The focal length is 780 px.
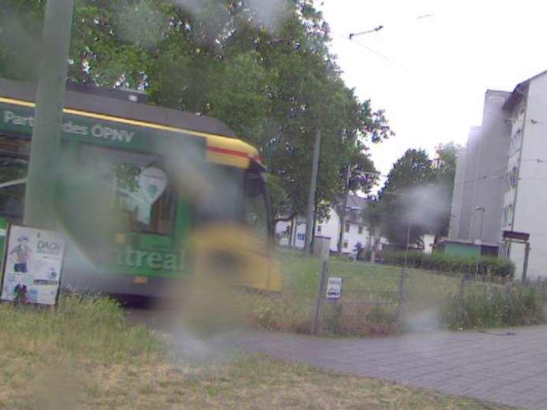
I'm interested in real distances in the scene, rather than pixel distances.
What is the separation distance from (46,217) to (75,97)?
151 inches

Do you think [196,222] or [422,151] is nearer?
[196,222]

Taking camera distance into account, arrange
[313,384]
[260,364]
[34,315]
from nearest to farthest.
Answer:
[313,384] → [260,364] → [34,315]

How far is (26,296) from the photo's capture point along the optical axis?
9.48 m

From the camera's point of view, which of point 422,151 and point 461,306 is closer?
point 461,306

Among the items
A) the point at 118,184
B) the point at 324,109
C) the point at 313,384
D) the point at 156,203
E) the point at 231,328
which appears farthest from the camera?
the point at 324,109

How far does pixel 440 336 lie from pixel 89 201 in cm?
626

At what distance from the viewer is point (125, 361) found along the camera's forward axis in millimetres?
8078

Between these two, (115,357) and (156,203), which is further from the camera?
(156,203)

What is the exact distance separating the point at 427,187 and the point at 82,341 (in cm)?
6797

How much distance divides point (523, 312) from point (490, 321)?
6.94ft

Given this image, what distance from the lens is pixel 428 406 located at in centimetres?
715

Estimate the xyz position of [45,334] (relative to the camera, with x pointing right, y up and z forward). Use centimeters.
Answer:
(-237, -134, 850)

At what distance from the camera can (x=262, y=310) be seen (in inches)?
487

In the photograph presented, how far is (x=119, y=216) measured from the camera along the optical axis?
42.3 feet

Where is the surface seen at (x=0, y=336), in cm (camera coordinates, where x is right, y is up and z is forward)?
(-282, -134, 847)

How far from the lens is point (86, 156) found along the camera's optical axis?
1492 cm

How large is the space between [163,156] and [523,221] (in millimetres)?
44390

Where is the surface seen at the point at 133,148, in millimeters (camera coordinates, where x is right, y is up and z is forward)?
(-2196, 840, 12950)

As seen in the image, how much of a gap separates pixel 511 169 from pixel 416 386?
52235mm

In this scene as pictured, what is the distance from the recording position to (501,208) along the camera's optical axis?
6173 cm

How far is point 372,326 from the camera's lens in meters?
12.8

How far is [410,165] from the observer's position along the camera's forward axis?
250ft
